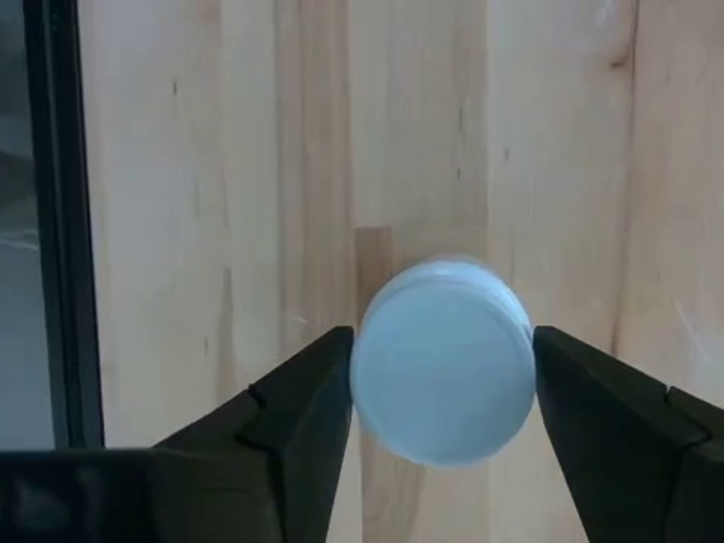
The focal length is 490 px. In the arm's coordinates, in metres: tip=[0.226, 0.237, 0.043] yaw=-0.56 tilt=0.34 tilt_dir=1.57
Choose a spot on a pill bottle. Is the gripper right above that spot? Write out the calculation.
Pill bottle: pixel (444, 379)
Where the gripper would land: (455, 355)
Error right in the image ≈ -0.001 m
Error up in the image ≈ 0.001 m
Image right, in the arm's axes = (cos(yaw), sin(yaw)) = (cos(-0.56), sin(-0.56)) = (0.847, -0.531)
Image up, in the arm's axes = (-sin(yaw), cos(yaw)) = (0.531, 0.847)
Move = error right × image right + error up × image up = -0.001 × (0.847, -0.531) + 0.001 × (0.531, 0.847) = (0.000, 0.001) m
Goal = tip + move = (0.226, 0.237) + (0.000, 0.001) = (0.226, 0.238) m
Distance to move = √(0.000² + 0.001²) = 0.001 m
Lined up (within 0.02 m)? 0.001 < 0.02, so yes
